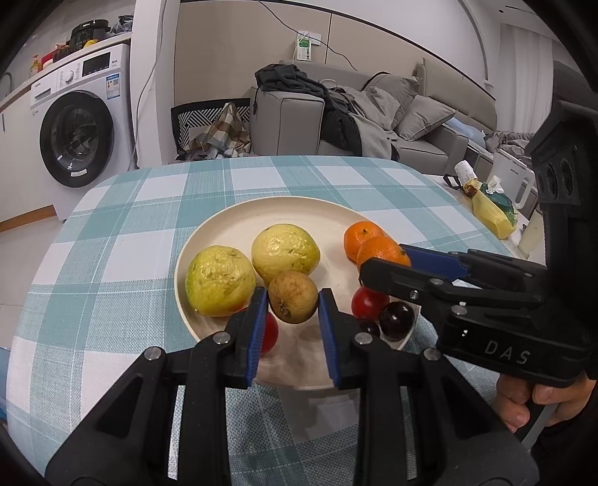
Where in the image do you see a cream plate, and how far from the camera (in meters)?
[299, 209], 0.248 meters

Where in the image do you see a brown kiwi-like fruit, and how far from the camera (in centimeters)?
(292, 297), 11.1 centimeters

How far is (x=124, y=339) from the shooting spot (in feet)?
0.411

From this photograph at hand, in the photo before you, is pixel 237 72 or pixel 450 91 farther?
pixel 450 91

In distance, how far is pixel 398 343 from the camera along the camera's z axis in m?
0.131

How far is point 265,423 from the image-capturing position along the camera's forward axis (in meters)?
0.106

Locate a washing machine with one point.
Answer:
(78, 131)

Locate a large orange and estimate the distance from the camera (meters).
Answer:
(381, 252), 0.138 meters

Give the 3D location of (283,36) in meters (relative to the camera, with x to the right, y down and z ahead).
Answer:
(-0.085, -1.294, 1.014)

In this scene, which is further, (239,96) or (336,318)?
(239,96)

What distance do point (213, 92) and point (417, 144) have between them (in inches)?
51.43

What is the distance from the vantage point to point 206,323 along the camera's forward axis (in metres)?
0.143

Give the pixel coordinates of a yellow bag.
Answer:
[490,215]

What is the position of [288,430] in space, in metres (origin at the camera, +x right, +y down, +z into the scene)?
(-0.005, 0.113, 0.104)

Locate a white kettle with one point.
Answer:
[514, 179]

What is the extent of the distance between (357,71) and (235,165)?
1.480 m

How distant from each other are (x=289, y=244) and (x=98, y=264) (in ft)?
0.658

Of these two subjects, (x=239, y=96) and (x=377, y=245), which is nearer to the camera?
(x=377, y=245)

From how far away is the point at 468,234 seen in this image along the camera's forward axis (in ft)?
0.964

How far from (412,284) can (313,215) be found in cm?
15.7

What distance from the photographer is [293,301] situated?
0.110m

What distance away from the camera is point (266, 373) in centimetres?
12.5

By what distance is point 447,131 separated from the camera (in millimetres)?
1141
